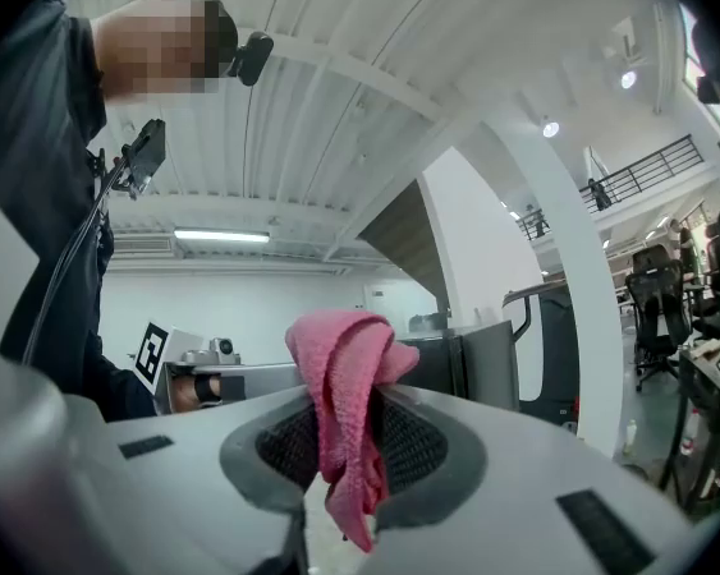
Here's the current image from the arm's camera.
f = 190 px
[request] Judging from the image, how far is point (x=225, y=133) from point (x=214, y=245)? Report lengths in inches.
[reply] 86.6 inches.
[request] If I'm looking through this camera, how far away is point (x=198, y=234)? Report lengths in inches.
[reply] 72.6 inches.
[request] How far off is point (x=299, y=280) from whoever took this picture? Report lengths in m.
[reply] 3.719 metres.
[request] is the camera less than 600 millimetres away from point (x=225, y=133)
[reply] Nope.
